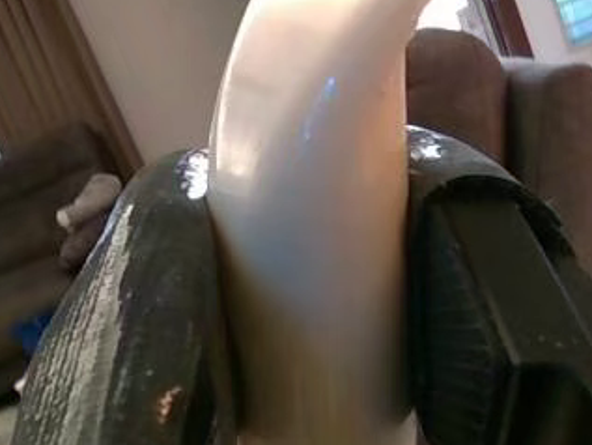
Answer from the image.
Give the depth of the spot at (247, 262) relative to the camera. Maybe 7.3 cm.
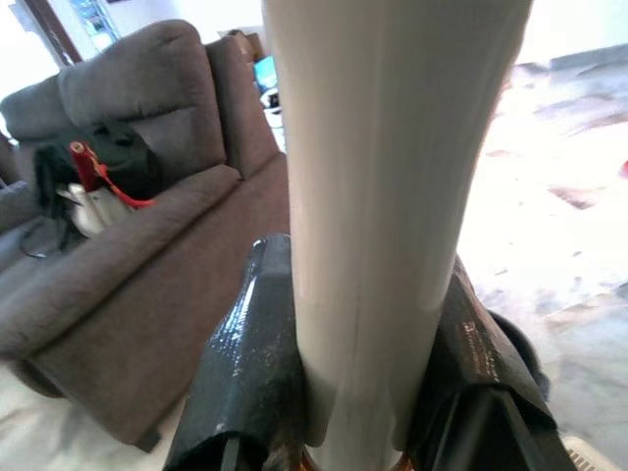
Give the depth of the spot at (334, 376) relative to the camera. Maybe 6.0 cm.
